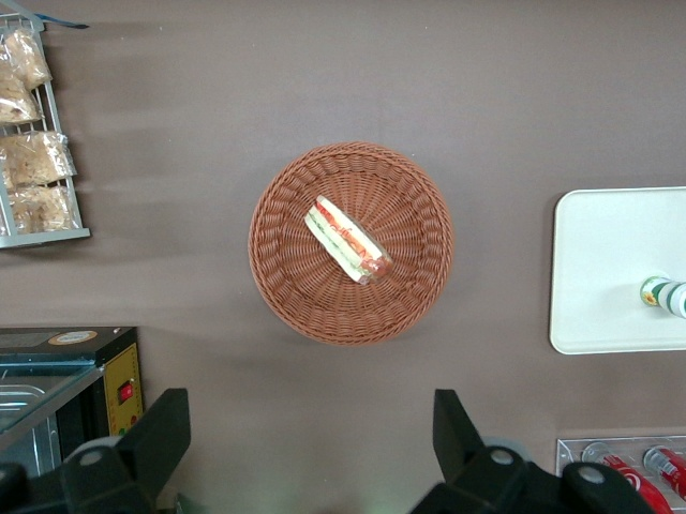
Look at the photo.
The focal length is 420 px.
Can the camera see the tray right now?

yes

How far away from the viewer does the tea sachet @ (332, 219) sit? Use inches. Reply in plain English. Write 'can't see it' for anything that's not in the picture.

can't see it

